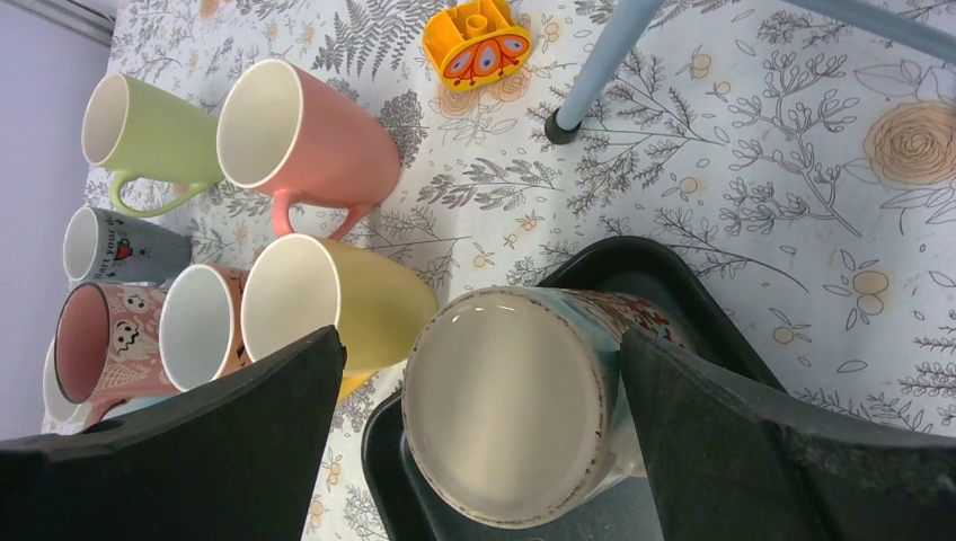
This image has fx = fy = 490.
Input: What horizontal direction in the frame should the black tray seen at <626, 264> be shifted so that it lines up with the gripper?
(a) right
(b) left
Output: b
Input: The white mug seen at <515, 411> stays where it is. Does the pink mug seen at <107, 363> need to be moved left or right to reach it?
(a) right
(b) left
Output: a
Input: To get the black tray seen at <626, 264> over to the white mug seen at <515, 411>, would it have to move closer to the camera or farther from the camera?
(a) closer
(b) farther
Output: a
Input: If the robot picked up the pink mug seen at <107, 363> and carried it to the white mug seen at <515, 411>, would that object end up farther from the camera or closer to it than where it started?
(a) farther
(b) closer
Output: b
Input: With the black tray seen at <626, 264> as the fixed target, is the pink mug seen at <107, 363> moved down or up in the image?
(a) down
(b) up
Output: b
